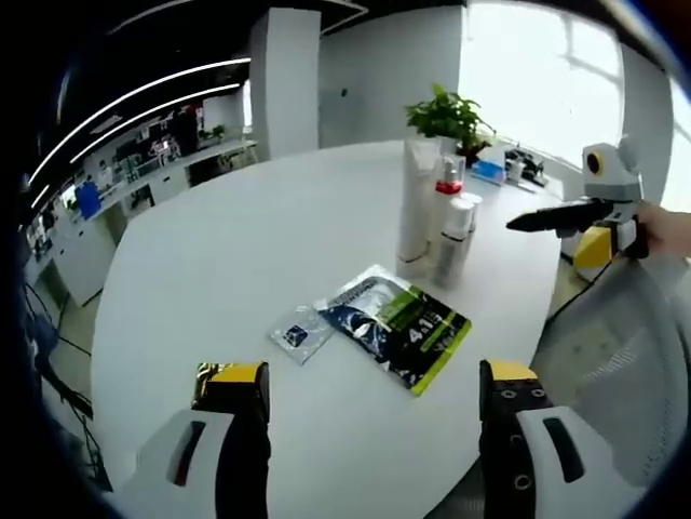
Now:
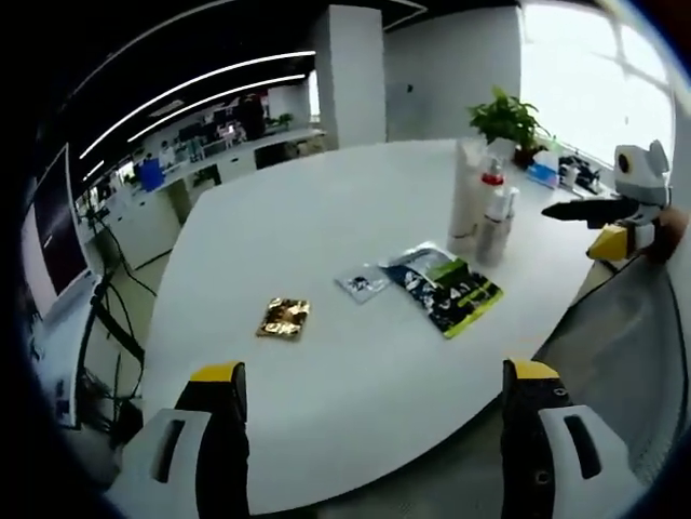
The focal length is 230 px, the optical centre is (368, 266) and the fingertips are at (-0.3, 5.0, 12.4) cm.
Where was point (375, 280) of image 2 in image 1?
[315, 329]
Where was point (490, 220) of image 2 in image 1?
[449, 238]
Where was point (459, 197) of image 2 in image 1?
[409, 212]
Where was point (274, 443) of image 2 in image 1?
out of view
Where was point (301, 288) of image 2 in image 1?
[230, 347]
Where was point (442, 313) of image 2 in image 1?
[402, 363]
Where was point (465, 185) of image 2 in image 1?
[416, 196]
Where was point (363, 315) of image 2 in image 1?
[306, 378]
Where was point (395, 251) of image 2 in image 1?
[335, 287]
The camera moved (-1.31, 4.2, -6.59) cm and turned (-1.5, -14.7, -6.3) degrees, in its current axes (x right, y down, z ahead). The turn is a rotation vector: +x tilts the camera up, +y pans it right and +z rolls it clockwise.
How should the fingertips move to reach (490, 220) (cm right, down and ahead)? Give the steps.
Same point in image 1: (449, 238)
Lens distortion: too large to triangulate
Estimated depth ≈ 28.8 cm
Right of the camera ≈ 17.4 cm
Down from the camera ≈ -6.6 cm
Offset = (right, down, depth) − fingertips = (17.4, -6.6, 28.8) − (-0.3, 5.0, 12.4) = (17.7, -11.6, 16.4) cm
If I closed now, would that point be between the fingertips? no
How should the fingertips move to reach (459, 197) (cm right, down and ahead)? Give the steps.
Same point in image 1: (409, 212)
Lens distortion: too large to triangulate
Estimated depth ≈ 30.3 cm
Right of the camera ≈ 13.2 cm
Down from the camera ≈ -10.0 cm
Offset = (right, down, depth) − fingertips = (13.2, -10.0, 30.3) − (-0.3, 5.0, 12.4) = (13.5, -15.0, 17.9) cm
If I closed now, would that point be between the fingertips? no
